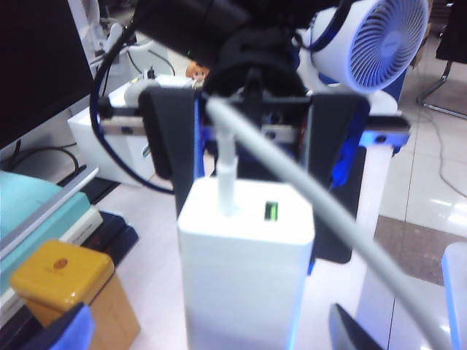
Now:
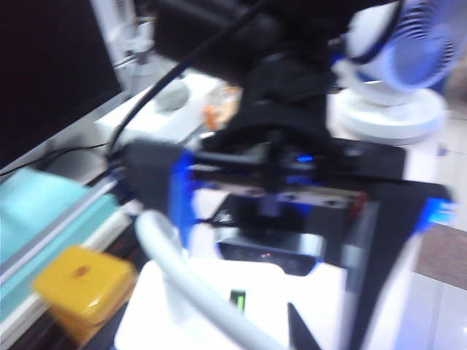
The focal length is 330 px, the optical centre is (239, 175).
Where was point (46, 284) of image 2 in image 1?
[25, 277]
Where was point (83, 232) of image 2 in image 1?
[58, 229]
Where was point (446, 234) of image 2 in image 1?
[405, 228]
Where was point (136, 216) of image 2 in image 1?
[111, 213]
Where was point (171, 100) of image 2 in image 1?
hidden
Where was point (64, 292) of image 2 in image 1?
[45, 283]
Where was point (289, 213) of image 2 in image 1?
hidden
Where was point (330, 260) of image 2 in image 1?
hidden
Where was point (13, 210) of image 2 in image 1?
out of view
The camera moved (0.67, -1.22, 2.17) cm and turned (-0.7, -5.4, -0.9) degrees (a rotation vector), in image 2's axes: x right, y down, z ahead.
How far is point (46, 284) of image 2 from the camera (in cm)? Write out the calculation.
In image 1: (25, 277)
Lens distortion: small
Without the rotation = (25, 277) rotated by (0.7, 5.4, 0.9) degrees = (66, 264)
Shift in x = 66 - 46 = 20 px
Pixels from centre = 66 - 239 = -173 px
Depth = (focal length * move right - pixels from centre * move ahead) / shift = (330 * 0.67 - (-173) * 2.17) / 20 = (221.1 - (-375.41)) / 20 = 596.51 / 20 = 29.8 cm
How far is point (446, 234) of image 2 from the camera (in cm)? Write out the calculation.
In image 1: (405, 228)
Lens distortion: small
Without the rotation = (405, 228) rotated by (0.7, 5.4, 0.9) degrees = (445, 230)
Shift in y = 230 - 234 = -4 px, too small to triangulate
Depth ~ 133.5 cm
